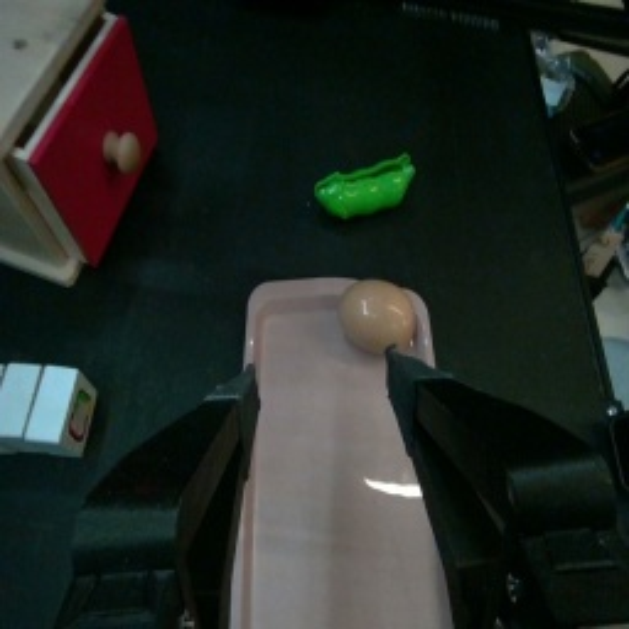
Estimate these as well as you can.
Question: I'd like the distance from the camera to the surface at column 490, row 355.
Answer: 324 mm

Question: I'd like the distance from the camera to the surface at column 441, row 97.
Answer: 440 mm

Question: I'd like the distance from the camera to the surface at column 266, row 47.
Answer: 441 mm

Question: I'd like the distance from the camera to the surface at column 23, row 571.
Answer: 239 mm

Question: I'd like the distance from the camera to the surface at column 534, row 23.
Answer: 504 mm

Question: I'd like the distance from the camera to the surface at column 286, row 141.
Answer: 391 mm

